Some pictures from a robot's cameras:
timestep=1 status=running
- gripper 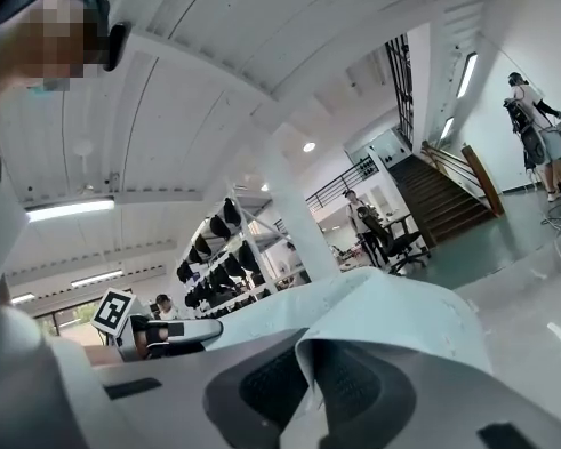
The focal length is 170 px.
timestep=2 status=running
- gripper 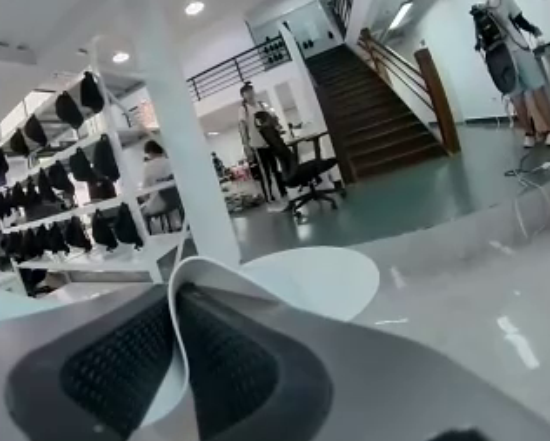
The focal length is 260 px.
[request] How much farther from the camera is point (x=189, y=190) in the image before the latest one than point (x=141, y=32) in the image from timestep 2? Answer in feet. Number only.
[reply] 4.7
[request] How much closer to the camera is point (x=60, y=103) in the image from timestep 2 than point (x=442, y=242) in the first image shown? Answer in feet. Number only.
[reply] 3.2
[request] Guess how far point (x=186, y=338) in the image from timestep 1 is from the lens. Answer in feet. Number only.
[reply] 0.6
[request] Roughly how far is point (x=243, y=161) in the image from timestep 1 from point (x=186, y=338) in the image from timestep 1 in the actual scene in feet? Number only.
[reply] 8.3
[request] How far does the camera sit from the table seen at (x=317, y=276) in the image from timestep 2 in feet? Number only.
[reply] 2.7
